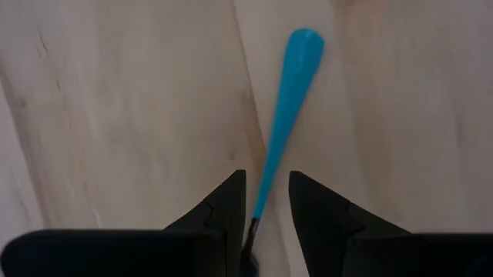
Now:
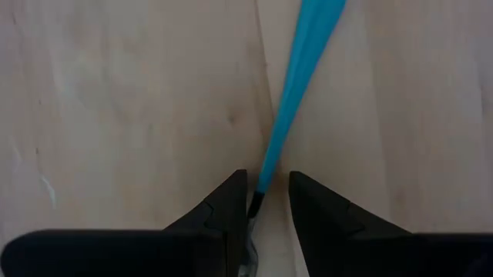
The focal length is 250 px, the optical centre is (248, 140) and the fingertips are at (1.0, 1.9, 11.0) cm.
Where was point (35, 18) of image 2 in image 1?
[74, 83]
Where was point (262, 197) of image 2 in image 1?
[259, 220]
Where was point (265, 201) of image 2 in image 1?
[261, 223]
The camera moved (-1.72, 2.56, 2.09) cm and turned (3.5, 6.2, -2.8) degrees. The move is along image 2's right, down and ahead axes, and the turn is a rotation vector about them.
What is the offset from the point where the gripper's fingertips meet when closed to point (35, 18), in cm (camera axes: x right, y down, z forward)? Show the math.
Same point in image 1: (74, 83)
Lens distortion: small
Without the rotation = (74, 83) rotated by (-3.5, -6.2, 2.8) degrees = (36, 85)
Disparity in y = 85 - 18 = 67 px
Pixels from centre = 85 - 140 = -55 px
Depth = (focal length · move down - pixels from centre · move ahead) / disparity = (250 · 2.56 - (-55) · 2.09) / 67 = (640 - (-114.95)) / 67 = 754.95 / 67 = 11.3 cm
Right of the camera = (x - centre x) · depth / focal length = (35 - 248) · 11.3 / 250 = -9.6 cm
Down from the camera = (y - centre y) · depth / focal length = (18 - 140) · 11.3 / 250 = -5.5 cm
From the fingertips = (right, down, depth) - fingertips = (-9.6, -5.5, 11.3) - (1.0, 1.9, 11.0) = (-10.6, -7.4, 0.3) cm
Between the fingers? no
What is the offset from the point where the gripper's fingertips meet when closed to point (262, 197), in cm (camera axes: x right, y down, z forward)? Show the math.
Same point in image 1: (259, 220)
Lens distortion: small
Without the rotation = (259, 220) rotated by (-3.5, -6.2, 2.8) degrees = (227, 237)
Disparity in y = 237 - 197 = 40 px
Pixels from centre = 237 - 140 = 97 px
Depth = (focal length · move down - pixels from centre · move ahead) / disparity = (250 · 2.56 - 97 · 2.09) / 40 = (640 - 202.73) / 40 = 437.27 / 40 = 10.9 cm
Right of the camera = (x - centre x) · depth / focal length = (262 - 248) · 10.9 / 250 = 0.6 cm
Down from the camera = (y - centre y) · depth / focal length = (197 - 140) · 10.9 / 250 = 2.5 cm
From the fingertips = (right, down, depth) - fingertips = (0.6, 2.5, 10.9) - (1.0, 1.9, 11.0) = (-0.4, 0.6, -0.1) cm
Between the fingers? yes
